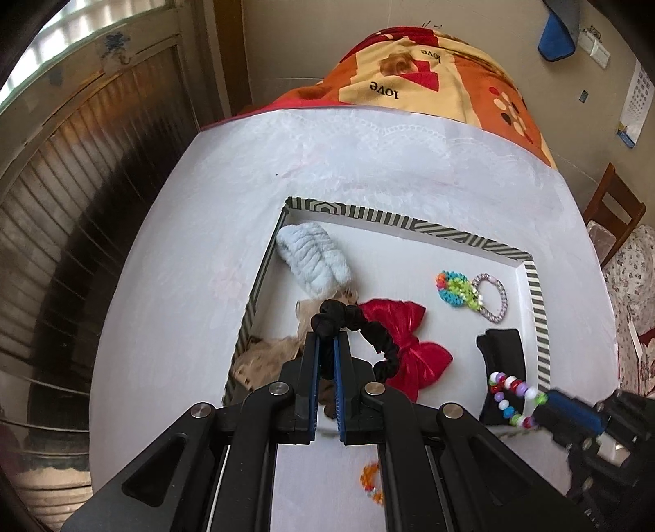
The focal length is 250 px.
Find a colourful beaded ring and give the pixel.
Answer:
[471, 291]

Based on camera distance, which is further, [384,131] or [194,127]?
[194,127]

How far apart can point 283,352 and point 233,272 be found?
0.118 m

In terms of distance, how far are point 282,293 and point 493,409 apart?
0.247 m

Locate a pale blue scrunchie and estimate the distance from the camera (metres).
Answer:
(313, 262), 0.234 metres

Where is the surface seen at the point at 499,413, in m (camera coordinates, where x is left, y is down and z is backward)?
(-0.170, 0.138, -0.177)

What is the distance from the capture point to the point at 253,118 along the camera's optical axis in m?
0.342

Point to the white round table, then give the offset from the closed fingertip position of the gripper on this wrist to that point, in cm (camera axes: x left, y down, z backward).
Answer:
(197,287), offset (14.5, -2.1, -12.3)

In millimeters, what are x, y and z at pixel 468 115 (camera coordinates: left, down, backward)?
(-255, -288, -336)

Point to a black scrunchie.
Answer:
(360, 327)

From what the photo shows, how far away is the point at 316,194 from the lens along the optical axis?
1.057 ft

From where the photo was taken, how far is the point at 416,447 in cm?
5.3

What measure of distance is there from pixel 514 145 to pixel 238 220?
496mm

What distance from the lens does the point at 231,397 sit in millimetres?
185

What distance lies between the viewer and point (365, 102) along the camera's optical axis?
1.129 ft

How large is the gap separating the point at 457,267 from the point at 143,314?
380 mm

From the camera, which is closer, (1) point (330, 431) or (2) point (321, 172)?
(1) point (330, 431)

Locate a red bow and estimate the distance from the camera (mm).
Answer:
(414, 348), 213 mm

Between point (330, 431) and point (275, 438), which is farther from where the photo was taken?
point (330, 431)

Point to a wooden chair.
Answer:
(614, 213)

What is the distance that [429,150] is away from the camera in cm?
32.8

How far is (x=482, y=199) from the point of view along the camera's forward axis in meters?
0.327

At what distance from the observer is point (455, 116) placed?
0.330 meters
